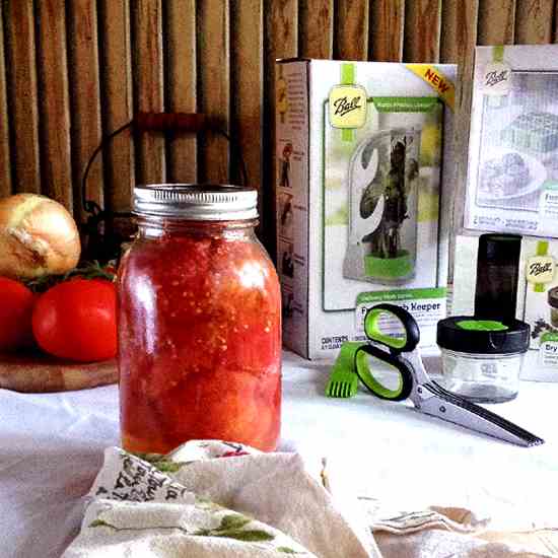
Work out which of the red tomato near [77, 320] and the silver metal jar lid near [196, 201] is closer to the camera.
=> The silver metal jar lid is closer.
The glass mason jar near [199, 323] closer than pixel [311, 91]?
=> yes
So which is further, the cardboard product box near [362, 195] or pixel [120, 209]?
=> Farther: pixel [120, 209]
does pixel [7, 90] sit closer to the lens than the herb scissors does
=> no
